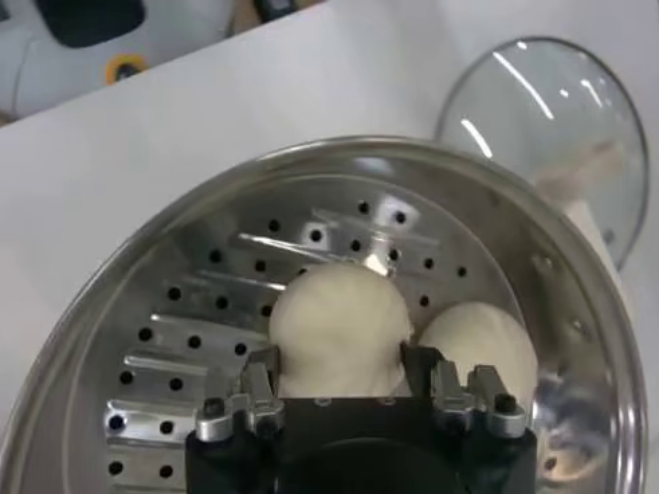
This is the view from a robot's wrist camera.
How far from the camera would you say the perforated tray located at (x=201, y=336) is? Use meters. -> About 0.233 m from the camera.
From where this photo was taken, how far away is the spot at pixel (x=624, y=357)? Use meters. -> It's roughly 0.234 m from the lens.
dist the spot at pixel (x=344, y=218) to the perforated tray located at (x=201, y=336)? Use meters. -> Approximately 0.103 m.
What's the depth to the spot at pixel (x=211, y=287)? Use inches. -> It's roughly 9.2 in from the lens.
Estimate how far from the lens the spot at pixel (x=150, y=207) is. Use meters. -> Depth: 0.358 m.
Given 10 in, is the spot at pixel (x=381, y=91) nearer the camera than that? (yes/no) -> No
